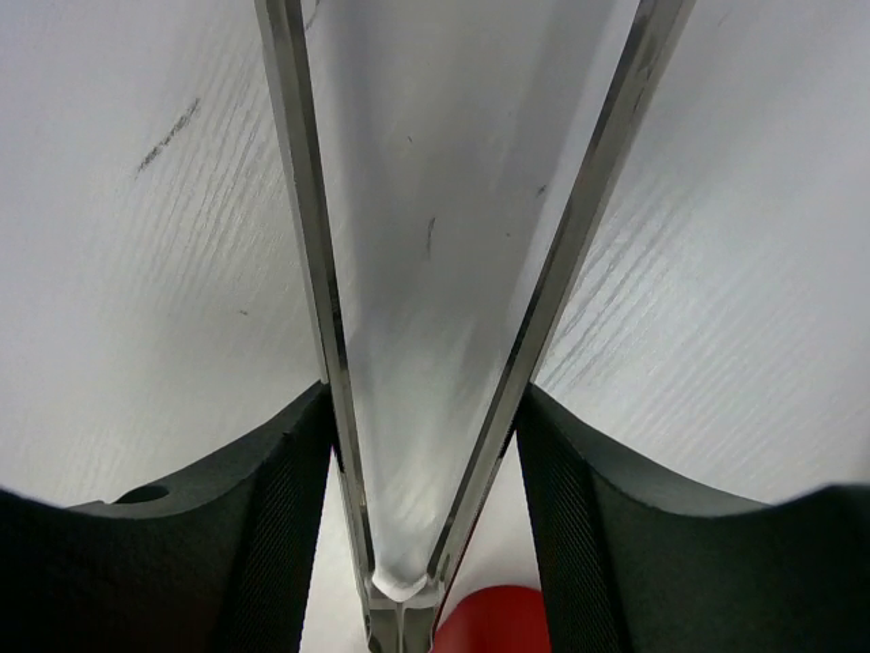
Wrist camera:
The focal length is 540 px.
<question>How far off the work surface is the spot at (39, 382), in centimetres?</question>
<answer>0.0 cm</answer>
